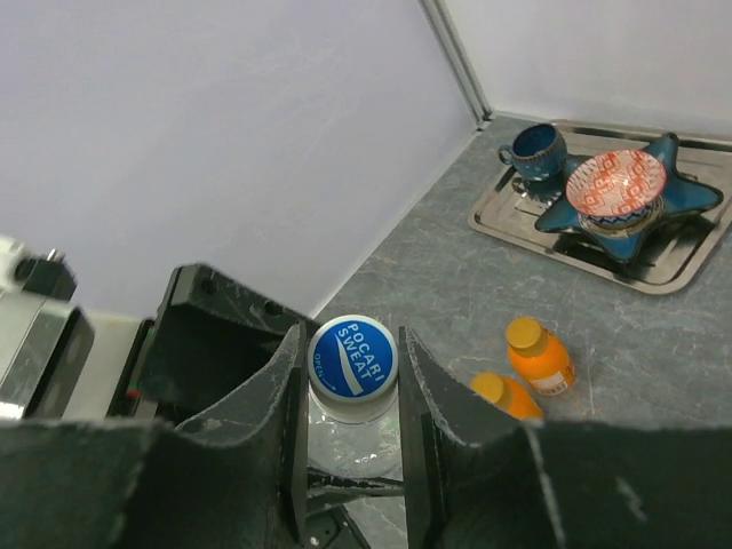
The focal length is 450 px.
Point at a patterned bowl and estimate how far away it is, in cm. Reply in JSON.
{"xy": [615, 188], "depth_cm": 63.2}
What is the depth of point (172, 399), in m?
0.192
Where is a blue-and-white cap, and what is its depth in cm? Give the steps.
Location: (351, 353)
Edges: (352, 315), (352, 402)
Size in pixels = 402 - 315 = 87 px
Actual size ~ 2.7 cm
Distance = focal length * actual size / size in pixels = 450 * 2.7 / 87 = 14.0 cm
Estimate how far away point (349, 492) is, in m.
0.195
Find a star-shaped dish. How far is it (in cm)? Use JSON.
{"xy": [684, 197], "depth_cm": 56.5}
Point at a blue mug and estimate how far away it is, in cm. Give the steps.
Location: (538, 153)
Edges: (521, 133), (551, 177)
Size in pixels = sqrt((551 - 521)**2 + (177 - 133)**2) = 53 px
Actual size ~ 9.1 cm
Distance = focal length * actual size / size in pixels = 450 * 9.1 / 53 = 77.3 cm
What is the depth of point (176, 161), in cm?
69.3
